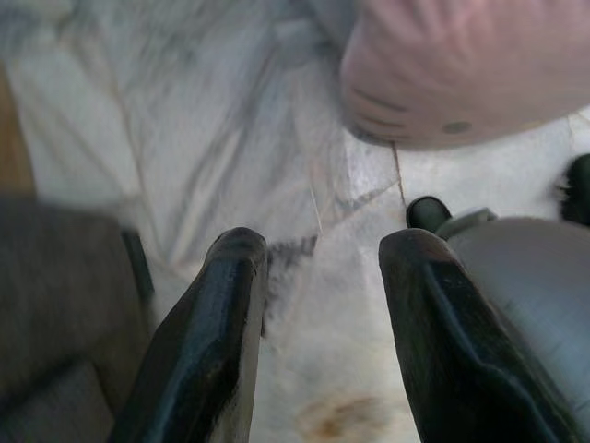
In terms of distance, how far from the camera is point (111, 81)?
2.175 feet

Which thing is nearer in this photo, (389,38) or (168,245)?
(389,38)

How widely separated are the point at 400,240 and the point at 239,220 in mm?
561

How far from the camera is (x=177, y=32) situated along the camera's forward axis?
637 millimetres

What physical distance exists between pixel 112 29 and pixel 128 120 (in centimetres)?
16.2

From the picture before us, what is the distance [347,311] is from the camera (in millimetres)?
620

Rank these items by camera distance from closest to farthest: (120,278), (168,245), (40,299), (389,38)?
(389,38) < (40,299) < (120,278) < (168,245)

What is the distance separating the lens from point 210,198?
2.114ft

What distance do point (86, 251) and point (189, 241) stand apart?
19.1 centimetres

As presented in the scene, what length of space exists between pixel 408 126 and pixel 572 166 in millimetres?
308

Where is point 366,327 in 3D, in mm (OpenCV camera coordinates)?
(114, 180, 612)

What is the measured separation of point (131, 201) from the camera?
671mm

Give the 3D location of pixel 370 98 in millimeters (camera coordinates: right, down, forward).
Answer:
(82, -135, 418)

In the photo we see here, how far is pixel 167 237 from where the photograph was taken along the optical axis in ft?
2.174

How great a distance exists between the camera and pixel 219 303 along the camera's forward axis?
6.4 cm

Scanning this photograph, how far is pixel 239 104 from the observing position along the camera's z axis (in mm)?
627

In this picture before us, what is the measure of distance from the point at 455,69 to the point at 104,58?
23.86 inches

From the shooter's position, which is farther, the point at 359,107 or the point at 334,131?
the point at 334,131

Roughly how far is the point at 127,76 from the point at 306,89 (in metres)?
0.323

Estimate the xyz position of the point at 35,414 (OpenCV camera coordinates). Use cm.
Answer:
(-26.2, 19.7, 37.0)

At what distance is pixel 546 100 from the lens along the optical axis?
1.239 feet

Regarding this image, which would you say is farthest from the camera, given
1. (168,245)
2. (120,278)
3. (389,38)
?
(168,245)
